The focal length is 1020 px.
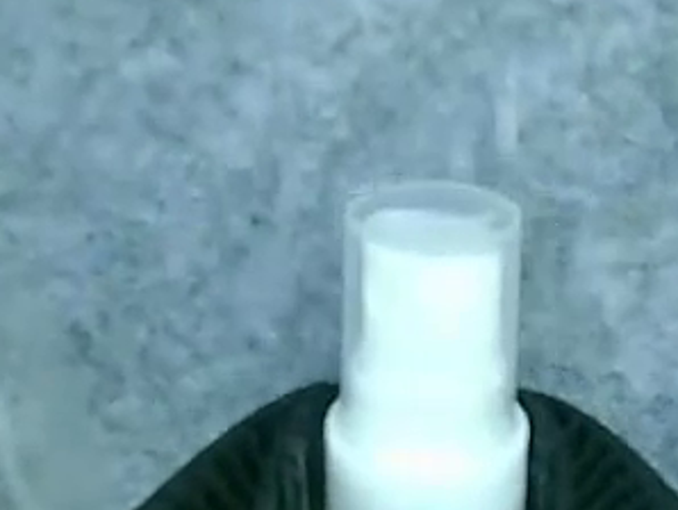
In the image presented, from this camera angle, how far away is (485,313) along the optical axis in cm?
10.2

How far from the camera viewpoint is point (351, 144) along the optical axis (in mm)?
110

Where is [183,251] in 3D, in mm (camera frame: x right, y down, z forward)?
(-17, 0, 118)

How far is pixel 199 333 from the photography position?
12.3 cm

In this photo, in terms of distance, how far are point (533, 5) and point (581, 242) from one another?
27 millimetres

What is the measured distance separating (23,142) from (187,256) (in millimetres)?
21

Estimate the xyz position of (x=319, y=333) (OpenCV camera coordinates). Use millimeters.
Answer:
(-2, 9, 122)

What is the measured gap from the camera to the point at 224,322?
122 mm

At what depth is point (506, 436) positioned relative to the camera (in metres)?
0.108

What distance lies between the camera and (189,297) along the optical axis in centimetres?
12.1

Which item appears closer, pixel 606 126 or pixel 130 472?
pixel 606 126

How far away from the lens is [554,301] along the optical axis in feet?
0.381

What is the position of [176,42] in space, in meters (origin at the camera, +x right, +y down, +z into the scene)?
(-0.016, -0.022, 0.107)

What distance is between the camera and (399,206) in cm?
11.1

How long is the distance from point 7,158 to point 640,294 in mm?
71

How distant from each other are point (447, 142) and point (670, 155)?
2.4cm

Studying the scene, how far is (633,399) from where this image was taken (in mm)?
121

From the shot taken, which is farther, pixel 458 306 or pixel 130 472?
pixel 130 472

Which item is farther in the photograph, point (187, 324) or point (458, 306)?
point (187, 324)

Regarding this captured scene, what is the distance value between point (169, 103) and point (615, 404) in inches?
2.46

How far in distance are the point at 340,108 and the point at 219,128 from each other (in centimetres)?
1.3
